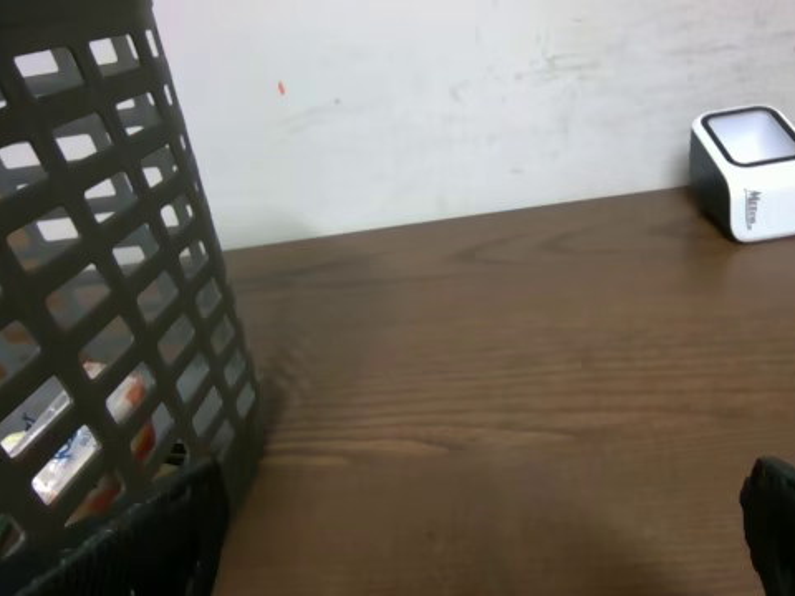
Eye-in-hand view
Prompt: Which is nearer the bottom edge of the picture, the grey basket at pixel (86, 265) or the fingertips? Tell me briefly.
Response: The fingertips are closer to the bottom edge than the grey basket at pixel (86, 265).

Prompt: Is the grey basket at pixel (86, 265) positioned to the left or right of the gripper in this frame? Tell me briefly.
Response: The grey basket? left.

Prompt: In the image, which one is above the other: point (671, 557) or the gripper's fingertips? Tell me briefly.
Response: The gripper's fingertips appear above point (671, 557) in the image.

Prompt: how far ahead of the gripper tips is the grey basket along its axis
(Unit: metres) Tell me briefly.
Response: Looks like 0.10 m.

